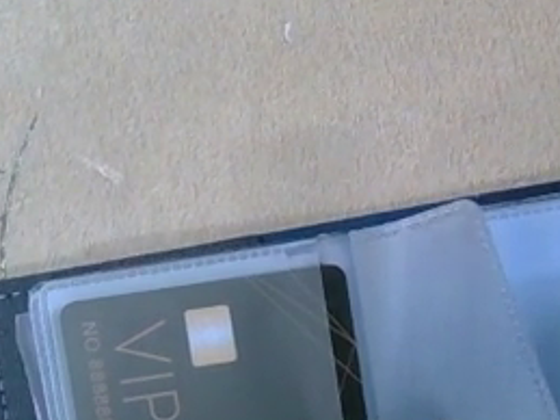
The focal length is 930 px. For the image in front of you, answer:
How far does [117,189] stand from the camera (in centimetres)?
19.6

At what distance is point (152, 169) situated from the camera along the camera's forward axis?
0.640 ft

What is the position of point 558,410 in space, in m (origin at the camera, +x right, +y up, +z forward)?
(0.053, -0.038, 0.171)

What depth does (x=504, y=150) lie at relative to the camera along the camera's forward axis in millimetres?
187

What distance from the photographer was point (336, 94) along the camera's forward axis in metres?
0.19

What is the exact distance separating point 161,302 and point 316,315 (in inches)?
1.16

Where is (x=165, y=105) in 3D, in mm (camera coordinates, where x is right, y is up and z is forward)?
(-22, 21, 195)

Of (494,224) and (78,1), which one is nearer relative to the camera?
(494,224)

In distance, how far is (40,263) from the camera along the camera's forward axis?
0.647 ft

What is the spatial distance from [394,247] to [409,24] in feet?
0.15

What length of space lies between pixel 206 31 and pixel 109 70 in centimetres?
2.1

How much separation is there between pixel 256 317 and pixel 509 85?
0.07 meters

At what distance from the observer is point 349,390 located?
177 mm

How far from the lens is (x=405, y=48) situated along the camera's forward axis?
190 millimetres

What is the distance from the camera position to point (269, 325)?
7.06 inches

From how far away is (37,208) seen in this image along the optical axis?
7.78 inches

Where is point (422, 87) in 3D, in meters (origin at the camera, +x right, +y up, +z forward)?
(0.029, 0.025, 0.189)

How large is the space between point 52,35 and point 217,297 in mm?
63

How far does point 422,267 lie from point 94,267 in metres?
0.07
